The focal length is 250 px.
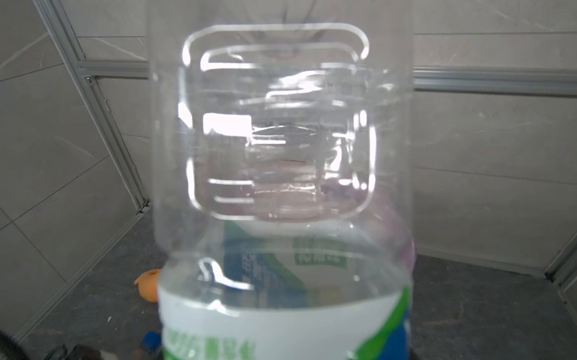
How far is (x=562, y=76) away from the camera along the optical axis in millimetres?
384

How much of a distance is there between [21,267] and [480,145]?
3.431ft

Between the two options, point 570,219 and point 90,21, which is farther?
point 90,21

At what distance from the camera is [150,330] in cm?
54.8

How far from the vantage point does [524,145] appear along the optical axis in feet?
1.546

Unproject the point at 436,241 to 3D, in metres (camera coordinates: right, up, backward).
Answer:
(0.384, -0.150, -0.657)

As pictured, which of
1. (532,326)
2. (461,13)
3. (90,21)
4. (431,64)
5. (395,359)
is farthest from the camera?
(90,21)

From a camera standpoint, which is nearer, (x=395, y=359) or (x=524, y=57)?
(x=395, y=359)

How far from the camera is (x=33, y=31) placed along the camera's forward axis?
54.9 cm

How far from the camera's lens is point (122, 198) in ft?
2.723

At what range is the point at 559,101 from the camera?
0.417 metres

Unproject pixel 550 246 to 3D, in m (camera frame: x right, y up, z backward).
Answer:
(0.601, -0.142, -0.579)

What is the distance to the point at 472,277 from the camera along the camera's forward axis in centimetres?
59.9

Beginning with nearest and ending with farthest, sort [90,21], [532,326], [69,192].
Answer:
[532,326], [90,21], [69,192]

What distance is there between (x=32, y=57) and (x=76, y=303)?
53.9cm

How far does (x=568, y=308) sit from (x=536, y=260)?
101 millimetres

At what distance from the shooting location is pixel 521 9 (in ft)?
1.197

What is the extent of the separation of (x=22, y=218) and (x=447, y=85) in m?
0.937

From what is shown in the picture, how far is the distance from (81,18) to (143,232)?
53.7 cm

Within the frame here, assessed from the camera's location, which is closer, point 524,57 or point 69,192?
point 524,57

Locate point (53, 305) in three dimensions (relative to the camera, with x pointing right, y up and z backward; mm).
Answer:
(-561, -280, -614)

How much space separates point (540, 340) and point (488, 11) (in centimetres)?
57.6

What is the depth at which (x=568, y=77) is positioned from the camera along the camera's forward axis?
38.2cm
